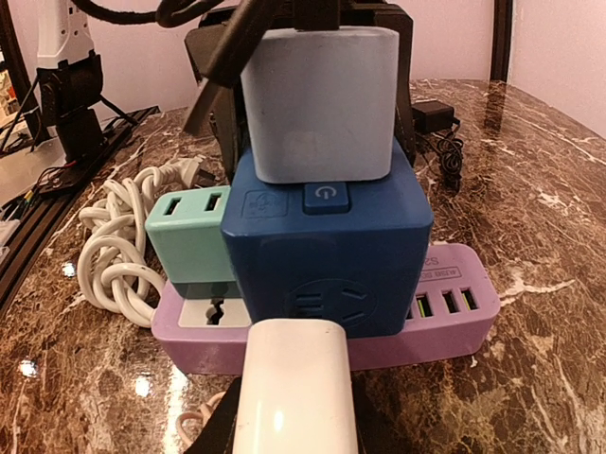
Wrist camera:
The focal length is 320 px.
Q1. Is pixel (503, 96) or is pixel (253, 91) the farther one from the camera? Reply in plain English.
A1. Out of pixel (503, 96) and pixel (253, 91), the one further from the camera is pixel (503, 96).

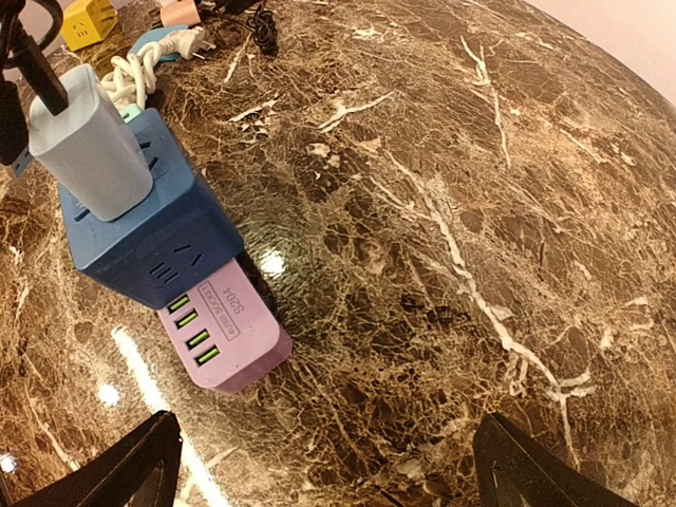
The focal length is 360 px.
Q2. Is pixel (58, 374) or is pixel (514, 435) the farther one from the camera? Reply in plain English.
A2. Out of pixel (58, 374) and pixel (514, 435), the one further from the camera is pixel (58, 374).

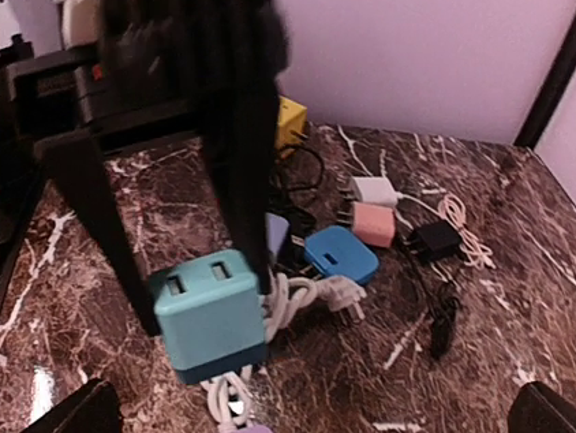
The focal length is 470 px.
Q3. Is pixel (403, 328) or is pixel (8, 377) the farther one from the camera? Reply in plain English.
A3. Out of pixel (403, 328) and pixel (8, 377), the one further from the camera is pixel (403, 328).

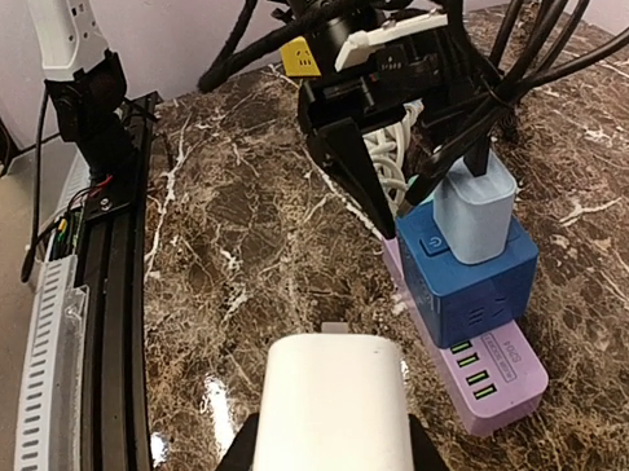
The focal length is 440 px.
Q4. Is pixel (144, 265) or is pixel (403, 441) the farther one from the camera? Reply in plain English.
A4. Out of pixel (144, 265) and pixel (403, 441), the one further from the camera is pixel (144, 265).

